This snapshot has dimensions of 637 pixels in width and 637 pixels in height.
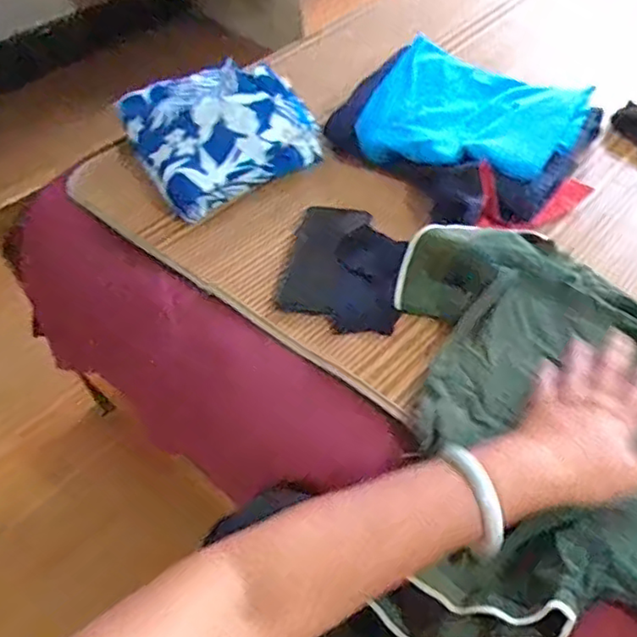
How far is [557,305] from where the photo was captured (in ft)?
1.881

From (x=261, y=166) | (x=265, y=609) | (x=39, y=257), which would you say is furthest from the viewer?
(x=39, y=257)

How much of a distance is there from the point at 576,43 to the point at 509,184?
1.476 ft

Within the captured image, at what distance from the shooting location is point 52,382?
1.263 m

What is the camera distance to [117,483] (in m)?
1.045

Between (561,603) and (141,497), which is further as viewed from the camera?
(141,497)

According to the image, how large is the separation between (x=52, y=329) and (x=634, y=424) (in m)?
0.765

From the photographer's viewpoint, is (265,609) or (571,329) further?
(571,329)

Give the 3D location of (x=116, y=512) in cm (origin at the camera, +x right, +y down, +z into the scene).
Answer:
(-32.0, 30.9, 104.3)

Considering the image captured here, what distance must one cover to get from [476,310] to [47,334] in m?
0.627

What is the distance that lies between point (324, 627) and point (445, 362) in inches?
10.06

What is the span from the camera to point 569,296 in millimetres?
577

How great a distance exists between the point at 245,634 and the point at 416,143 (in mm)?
552

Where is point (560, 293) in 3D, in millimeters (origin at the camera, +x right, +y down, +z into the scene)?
(230, -24, 579)

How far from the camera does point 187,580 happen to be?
36.1 cm

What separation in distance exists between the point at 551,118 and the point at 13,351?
1.028 metres

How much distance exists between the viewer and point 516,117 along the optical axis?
73.4cm

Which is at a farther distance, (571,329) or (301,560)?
(571,329)

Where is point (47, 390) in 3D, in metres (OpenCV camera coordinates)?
(-0.517, 0.137, 1.263)

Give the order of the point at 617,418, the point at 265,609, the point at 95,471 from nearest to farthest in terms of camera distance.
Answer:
the point at 265,609 < the point at 617,418 < the point at 95,471

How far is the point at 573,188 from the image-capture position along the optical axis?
716 millimetres

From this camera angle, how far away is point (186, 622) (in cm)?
34.4

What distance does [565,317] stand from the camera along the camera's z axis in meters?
0.568
